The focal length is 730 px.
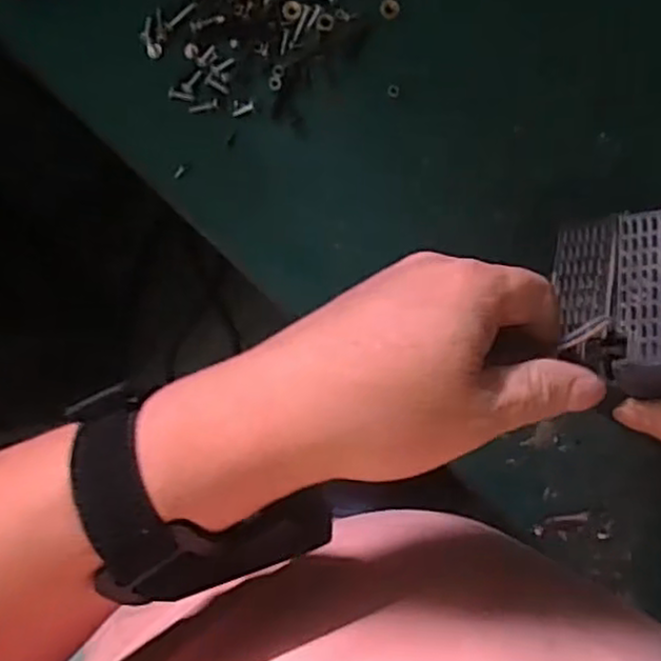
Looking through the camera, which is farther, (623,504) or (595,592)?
(623,504)

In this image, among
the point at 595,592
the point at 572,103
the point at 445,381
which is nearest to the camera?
the point at 445,381

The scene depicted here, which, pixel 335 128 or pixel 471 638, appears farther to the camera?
pixel 335 128

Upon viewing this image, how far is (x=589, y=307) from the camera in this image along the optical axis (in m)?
0.279

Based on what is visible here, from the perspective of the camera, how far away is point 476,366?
0.230 metres

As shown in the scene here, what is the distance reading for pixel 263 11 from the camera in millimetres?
406

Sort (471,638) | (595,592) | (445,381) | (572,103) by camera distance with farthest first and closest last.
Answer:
1. (572,103)
2. (595,592)
3. (471,638)
4. (445,381)

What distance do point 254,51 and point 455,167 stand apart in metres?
0.131

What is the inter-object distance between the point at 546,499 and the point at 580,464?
0.028 meters

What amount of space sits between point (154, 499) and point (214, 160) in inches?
9.28

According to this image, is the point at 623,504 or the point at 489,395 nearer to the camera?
the point at 489,395

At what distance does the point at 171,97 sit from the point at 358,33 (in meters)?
0.111

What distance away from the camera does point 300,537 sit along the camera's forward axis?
284 millimetres

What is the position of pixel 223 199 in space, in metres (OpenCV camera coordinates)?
(-0.059, -0.074, 0.411)

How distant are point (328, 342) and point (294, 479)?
0.043 meters

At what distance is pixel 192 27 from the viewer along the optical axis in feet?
1.340

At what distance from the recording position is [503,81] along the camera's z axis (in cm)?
39.8

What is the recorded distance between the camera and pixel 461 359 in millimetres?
225

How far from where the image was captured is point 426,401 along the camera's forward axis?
8.81 inches

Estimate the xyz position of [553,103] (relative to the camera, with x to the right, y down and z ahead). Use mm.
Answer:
(128, -131, 400)

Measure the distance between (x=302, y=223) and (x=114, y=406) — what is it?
0.643ft

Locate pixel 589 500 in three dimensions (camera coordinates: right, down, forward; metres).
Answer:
(0.150, 0.097, 0.414)

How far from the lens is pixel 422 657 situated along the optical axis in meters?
0.251
